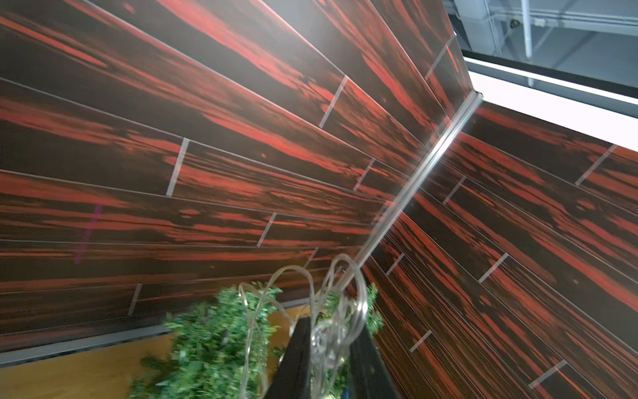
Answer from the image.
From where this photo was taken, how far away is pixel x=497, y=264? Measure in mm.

648

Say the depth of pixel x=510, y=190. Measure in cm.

64.9

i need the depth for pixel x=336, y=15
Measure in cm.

37.9

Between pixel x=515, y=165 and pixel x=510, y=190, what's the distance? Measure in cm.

7.1

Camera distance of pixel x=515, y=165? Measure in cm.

64.8

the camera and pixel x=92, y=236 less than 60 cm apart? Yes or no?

yes

